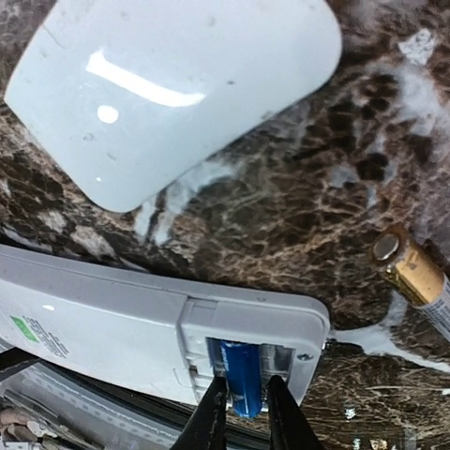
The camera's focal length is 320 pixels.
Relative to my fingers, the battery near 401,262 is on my right.
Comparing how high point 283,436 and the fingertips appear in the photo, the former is lower.
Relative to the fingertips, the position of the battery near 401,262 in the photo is higher.
